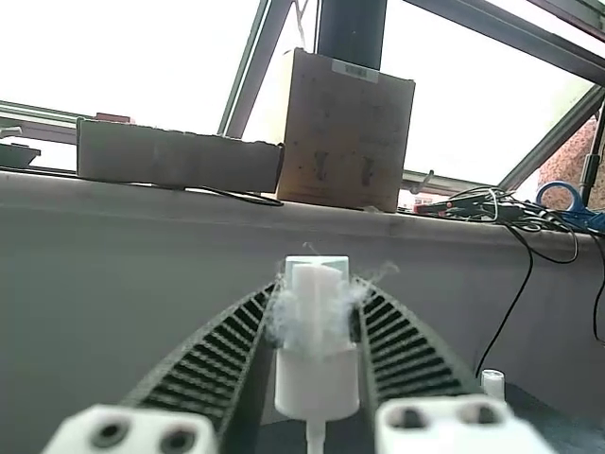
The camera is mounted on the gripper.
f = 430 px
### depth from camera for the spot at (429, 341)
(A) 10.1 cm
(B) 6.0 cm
A

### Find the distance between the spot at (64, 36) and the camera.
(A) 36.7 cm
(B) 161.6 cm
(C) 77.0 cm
C

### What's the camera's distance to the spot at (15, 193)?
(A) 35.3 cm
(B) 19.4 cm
A

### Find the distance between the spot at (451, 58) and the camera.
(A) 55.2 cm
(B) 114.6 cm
B

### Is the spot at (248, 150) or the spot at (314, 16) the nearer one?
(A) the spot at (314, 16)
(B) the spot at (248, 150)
B

